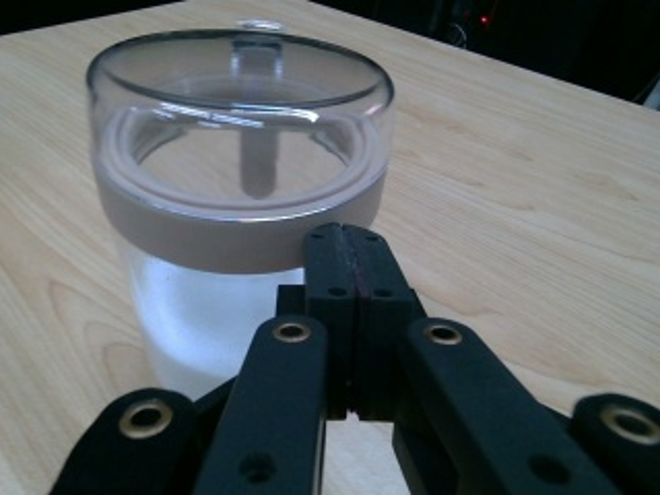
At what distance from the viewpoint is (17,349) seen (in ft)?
0.537

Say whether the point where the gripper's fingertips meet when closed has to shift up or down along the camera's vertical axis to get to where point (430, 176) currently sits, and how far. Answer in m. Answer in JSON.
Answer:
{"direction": "up", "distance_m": 0.052}

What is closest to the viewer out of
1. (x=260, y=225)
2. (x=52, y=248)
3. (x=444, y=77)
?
(x=260, y=225)

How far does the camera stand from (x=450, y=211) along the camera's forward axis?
0.862ft

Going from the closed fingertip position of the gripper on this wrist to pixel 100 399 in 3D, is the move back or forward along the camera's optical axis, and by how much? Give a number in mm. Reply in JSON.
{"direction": "forward", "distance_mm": 41}

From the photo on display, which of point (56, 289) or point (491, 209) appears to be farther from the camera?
point (491, 209)

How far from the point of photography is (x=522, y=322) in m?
0.206

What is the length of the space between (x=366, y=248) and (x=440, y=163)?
8.62 inches

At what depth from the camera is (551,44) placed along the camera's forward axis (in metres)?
1.403

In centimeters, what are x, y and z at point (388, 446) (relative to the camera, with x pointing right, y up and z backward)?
(2.0, -6.9, -15.6)

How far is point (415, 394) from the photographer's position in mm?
73

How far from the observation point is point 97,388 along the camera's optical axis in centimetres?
15.7

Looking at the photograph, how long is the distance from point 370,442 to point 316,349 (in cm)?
10.2

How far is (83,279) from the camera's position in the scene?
19.3cm

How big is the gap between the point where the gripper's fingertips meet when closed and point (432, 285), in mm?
114

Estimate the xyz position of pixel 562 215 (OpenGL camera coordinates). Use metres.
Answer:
(0.137, 0.019, -0.273)

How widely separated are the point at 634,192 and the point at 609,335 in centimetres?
14.0

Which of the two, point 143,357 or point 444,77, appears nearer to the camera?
point 143,357

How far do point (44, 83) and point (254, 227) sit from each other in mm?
326

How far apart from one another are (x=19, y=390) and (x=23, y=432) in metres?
0.017

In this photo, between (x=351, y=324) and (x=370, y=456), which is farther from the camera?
(x=370, y=456)

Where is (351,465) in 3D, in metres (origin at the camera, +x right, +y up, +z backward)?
(0.007, -0.072, -0.149)

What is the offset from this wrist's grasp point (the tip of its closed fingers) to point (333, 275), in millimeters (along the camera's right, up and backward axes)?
(-1, 1, 25)

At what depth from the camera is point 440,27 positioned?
64.13 inches

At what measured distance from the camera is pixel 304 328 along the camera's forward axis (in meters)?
0.075

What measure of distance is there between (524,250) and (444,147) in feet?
0.349

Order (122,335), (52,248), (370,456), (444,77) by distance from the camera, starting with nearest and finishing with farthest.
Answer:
1. (370,456)
2. (122,335)
3. (52,248)
4. (444,77)
